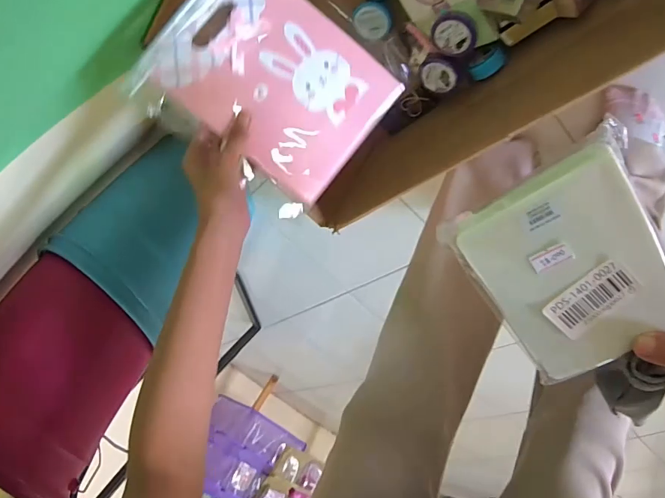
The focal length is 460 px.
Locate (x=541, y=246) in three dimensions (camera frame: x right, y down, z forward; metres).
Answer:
(0.101, 0.000, 0.208)

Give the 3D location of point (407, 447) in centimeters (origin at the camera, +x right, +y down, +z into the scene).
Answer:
(6.0, 17.3, 36.8)

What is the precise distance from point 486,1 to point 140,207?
0.645 m

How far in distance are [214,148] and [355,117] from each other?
13.5cm

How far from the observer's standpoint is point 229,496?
134.2 centimetres

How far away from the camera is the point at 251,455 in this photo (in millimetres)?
1401

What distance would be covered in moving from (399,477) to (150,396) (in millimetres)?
212

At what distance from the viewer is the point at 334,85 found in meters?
0.408

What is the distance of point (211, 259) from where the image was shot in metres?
0.362

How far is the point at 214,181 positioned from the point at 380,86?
0.586 ft

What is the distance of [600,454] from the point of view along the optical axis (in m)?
0.303

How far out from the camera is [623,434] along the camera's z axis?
1.051 ft

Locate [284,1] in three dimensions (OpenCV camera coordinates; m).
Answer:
(-0.048, -0.222, 0.374)

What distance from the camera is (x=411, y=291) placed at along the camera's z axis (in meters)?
0.453

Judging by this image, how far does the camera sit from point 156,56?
358 millimetres

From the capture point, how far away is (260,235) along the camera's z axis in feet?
3.811
